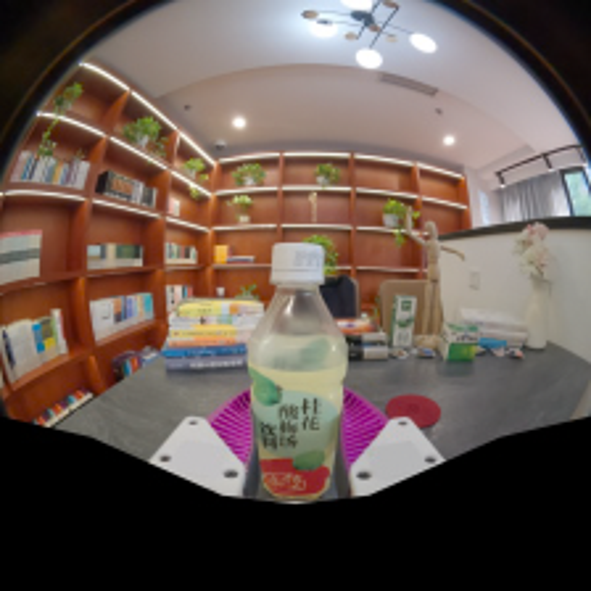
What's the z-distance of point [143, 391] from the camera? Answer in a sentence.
Its depth is about 29 centimeters.

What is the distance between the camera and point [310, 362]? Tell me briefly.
Looks like 10 centimeters.

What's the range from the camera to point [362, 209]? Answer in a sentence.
Point [362, 209] sits about 246 centimeters away.

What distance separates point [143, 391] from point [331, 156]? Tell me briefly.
roughly 271 centimeters

